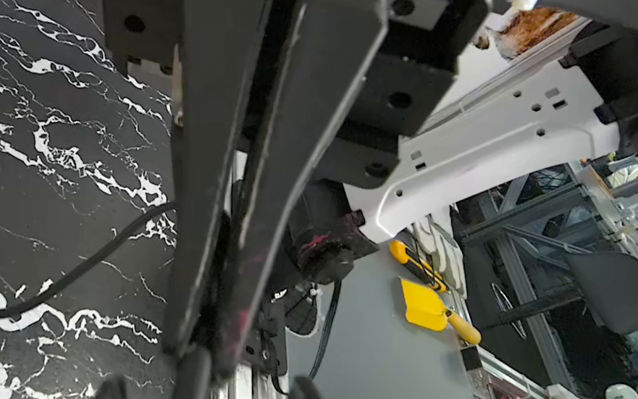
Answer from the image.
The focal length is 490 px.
Please report the distance between the lens and the spot at pixel [578, 111]. Roughly is fine. Answer in a sentence.
In this image, the depth of the spot at pixel [578, 111] is roughly 15 inches.
What's the range from the camera to the spot at pixel [408, 260]? Roughly is fine. Answer in a sentence.
The estimated depth of the spot at pixel [408, 260] from the camera is 32 inches.
The spot at pixel [437, 256]: how much farther than the spot at pixel [124, 9]? Roughly is fine. Answer in a sentence.
How much farther the spot at pixel [437, 256] is than the spot at pixel [124, 9] from the camera: 30 inches.
If I drew a straight line from the spot at pixel [437, 256] to the spot at pixel [393, 9], how long would it be? Roughly is fine. Answer in a sentence.
The distance from the spot at pixel [437, 256] to the spot at pixel [393, 9] is 31 inches.
How far does the spot at pixel [393, 9] lie from the point of view of this shot? Roughly is fine. Answer in a sentence.
The z-distance from the camera to the spot at pixel [393, 9] is 5 inches.
